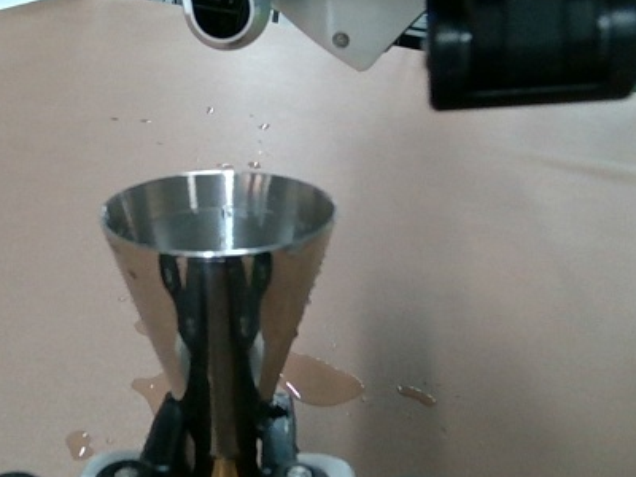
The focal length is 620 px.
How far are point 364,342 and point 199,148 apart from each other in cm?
29.0

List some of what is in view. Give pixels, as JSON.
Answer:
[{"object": "cup", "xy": [218, 248]}]

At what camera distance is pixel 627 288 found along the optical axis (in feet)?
1.590

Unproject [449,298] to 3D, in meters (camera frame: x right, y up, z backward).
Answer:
(0.087, -0.040, -0.423)

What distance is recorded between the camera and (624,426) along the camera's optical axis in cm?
34.3

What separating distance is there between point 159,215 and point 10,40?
792mm

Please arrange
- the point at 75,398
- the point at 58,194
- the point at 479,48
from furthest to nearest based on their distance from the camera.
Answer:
the point at 58,194, the point at 75,398, the point at 479,48

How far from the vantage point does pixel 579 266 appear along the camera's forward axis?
50.2 centimetres

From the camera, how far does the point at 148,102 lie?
0.660m

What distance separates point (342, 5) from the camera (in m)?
0.228

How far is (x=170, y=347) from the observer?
0.117 m

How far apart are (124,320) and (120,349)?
0.077 feet

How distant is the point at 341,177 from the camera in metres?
0.575

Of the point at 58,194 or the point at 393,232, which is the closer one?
the point at 58,194

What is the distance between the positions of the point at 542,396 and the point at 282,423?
247mm

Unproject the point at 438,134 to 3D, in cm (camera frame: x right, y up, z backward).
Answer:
(14.2, 12.5, -74.6)

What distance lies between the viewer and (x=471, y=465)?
0.296 metres

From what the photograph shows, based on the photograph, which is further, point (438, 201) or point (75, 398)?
point (438, 201)
